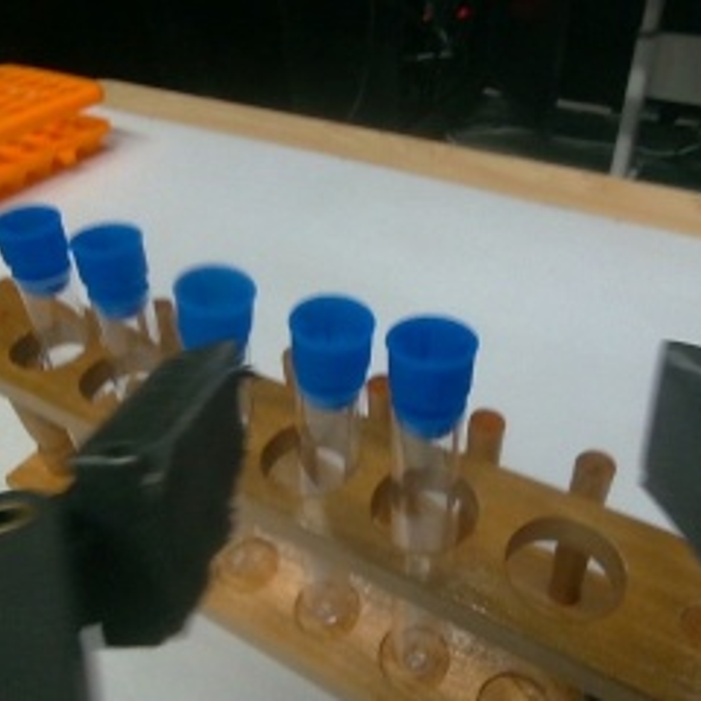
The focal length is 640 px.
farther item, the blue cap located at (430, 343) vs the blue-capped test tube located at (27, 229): blue-capped test tube
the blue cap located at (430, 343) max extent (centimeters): 2
